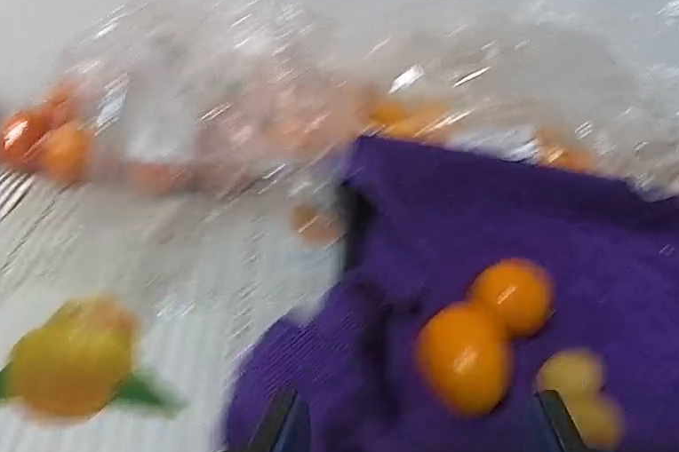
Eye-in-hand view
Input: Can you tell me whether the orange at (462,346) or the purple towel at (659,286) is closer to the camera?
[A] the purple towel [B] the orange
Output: [B]
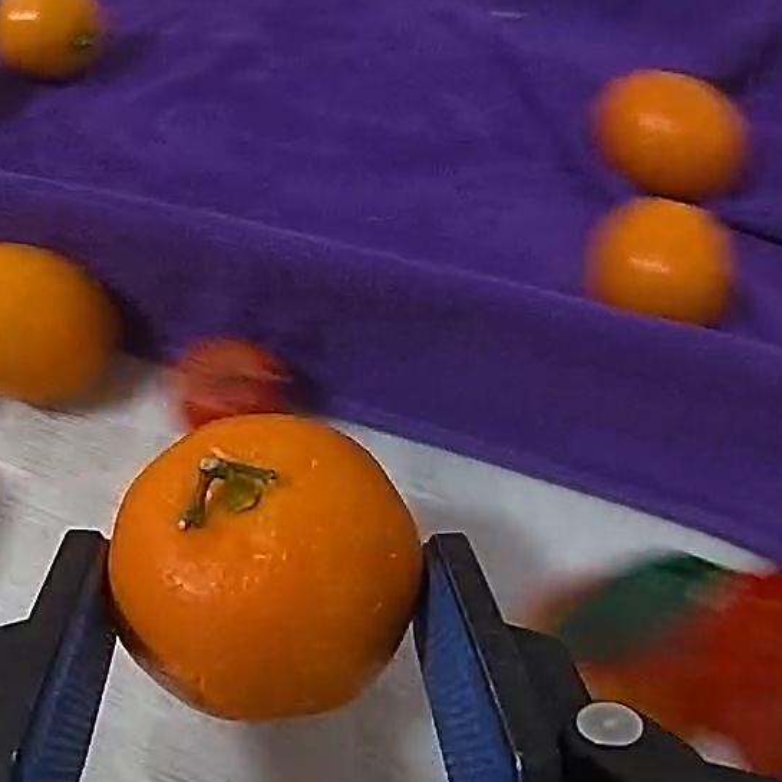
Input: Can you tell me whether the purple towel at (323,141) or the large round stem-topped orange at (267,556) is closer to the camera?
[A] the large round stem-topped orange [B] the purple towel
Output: [A]
